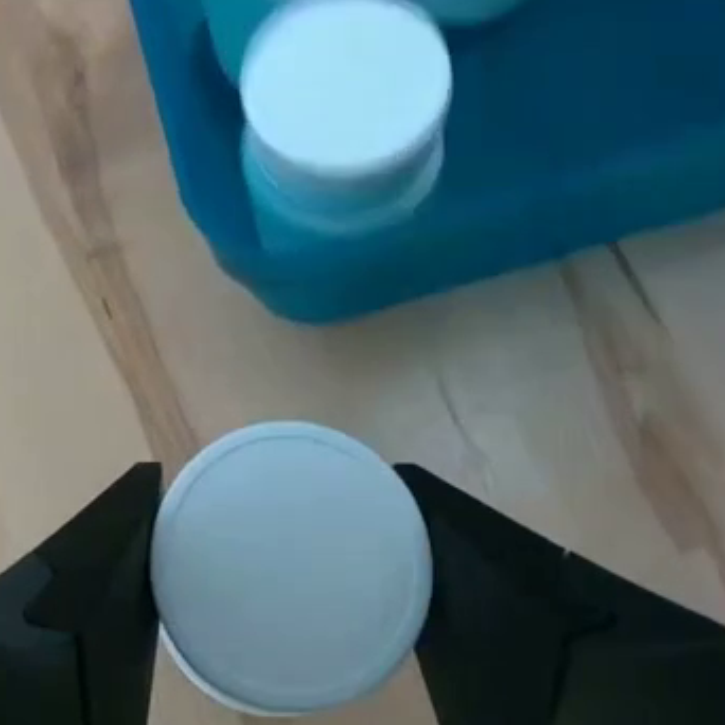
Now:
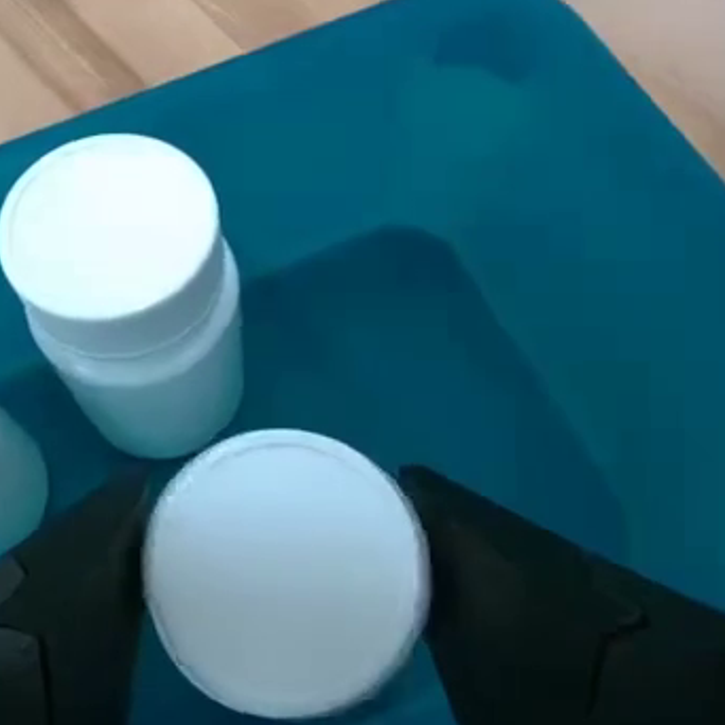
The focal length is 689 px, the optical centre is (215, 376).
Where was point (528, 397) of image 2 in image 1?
out of view
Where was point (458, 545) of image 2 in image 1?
on the gripper
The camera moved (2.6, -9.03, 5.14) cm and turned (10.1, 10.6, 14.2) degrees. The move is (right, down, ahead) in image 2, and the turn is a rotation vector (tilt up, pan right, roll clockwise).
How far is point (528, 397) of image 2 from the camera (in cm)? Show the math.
Same point in image 1: out of view, so can't triangulate
Estimated depth ≈ 16.7 cm
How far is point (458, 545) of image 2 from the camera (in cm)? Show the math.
Same point in image 1: it moves with the camera, so can't triangulate
Estimated depth ≈ 8.3 cm
